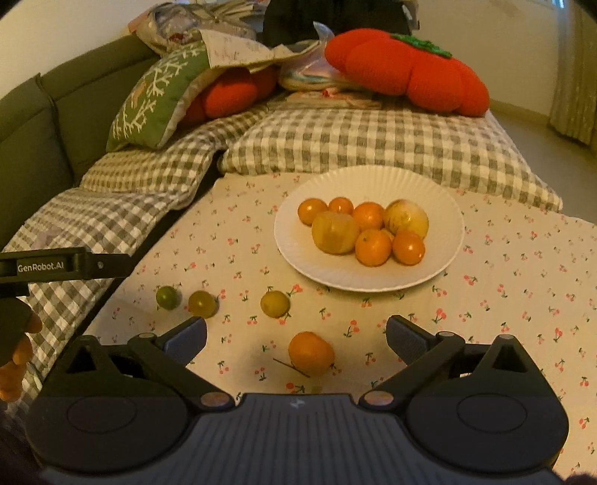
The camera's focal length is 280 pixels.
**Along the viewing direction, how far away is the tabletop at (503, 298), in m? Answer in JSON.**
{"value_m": 0.236}

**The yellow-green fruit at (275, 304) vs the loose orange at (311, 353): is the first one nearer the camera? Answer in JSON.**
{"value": false}

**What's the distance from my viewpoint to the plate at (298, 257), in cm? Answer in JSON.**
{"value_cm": 27.8}

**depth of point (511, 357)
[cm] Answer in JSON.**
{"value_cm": 6.5}

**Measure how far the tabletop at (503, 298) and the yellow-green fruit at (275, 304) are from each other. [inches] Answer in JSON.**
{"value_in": 9.7}

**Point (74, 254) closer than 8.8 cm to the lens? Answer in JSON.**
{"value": false}

